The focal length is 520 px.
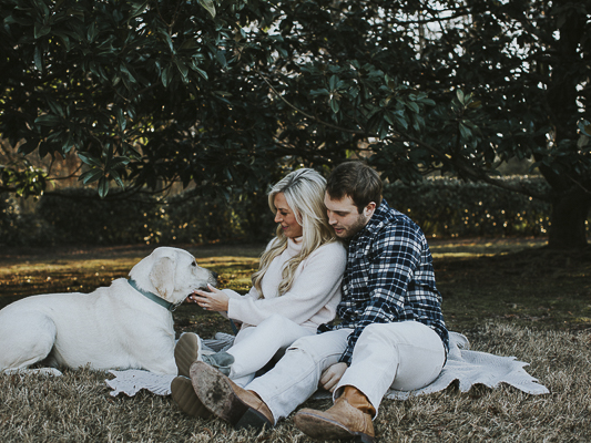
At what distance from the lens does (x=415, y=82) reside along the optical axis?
7480mm

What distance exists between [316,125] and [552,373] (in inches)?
157

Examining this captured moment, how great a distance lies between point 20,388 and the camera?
302 cm

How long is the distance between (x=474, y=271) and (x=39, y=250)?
1182 centimetres

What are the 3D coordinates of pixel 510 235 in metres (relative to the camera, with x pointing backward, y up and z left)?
(-16.17, -0.44, -6.76)

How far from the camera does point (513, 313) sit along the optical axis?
5.55 metres

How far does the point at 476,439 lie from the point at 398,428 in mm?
363

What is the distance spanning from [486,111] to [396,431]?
17.8ft

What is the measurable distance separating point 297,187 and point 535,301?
4213 mm

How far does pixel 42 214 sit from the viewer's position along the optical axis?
16063 millimetres

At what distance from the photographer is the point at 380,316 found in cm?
293

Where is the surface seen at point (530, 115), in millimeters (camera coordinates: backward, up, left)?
(-6314, 1301, -2887)

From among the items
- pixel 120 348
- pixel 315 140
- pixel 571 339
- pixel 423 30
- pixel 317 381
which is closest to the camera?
pixel 317 381

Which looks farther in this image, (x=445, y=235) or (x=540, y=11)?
(x=445, y=235)

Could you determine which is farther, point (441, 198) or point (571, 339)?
point (441, 198)

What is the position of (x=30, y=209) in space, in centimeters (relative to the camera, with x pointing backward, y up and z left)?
(-2077, 47, 1058)

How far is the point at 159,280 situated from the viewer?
11.4ft

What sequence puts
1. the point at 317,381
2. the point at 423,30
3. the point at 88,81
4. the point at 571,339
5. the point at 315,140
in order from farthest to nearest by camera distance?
the point at 423,30 → the point at 315,140 → the point at 88,81 → the point at 571,339 → the point at 317,381

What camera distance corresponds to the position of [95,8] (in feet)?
12.3

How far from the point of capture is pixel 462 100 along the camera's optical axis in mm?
4888

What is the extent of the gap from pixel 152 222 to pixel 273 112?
10.8m

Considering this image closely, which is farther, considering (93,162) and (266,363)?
(93,162)

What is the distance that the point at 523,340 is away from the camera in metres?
4.25
